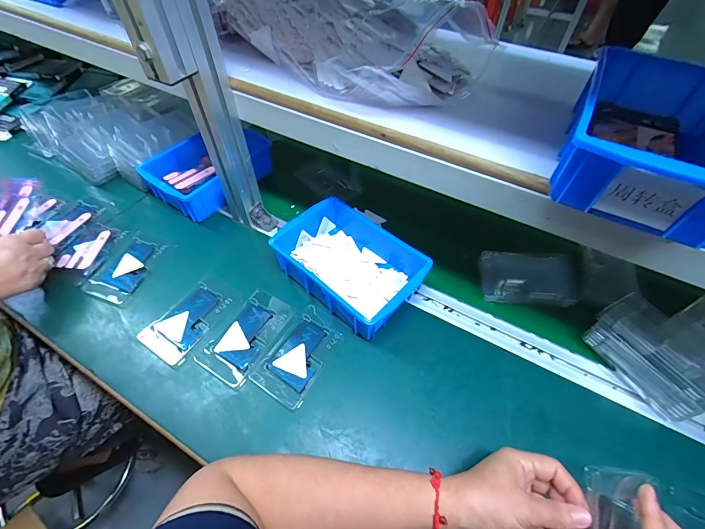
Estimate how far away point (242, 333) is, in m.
0.46
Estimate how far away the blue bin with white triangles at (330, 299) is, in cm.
50.5
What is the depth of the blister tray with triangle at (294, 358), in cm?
45.2
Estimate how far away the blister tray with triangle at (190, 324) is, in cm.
47.7
